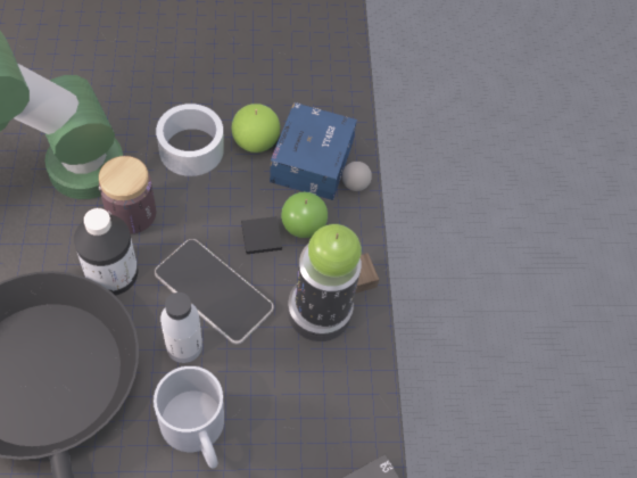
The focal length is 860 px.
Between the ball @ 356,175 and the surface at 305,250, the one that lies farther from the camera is the ball @ 356,175.
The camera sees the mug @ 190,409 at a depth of one hundred seven centimetres.
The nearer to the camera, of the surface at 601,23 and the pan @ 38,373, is the pan @ 38,373.
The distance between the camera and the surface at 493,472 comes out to one hundred ninety-seven centimetres.
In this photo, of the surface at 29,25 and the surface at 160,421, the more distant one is the surface at 29,25.
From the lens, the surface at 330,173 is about one hundred nineteen centimetres away.
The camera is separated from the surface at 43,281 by one hundred ten centimetres.
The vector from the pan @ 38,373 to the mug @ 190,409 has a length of twenty centimetres.
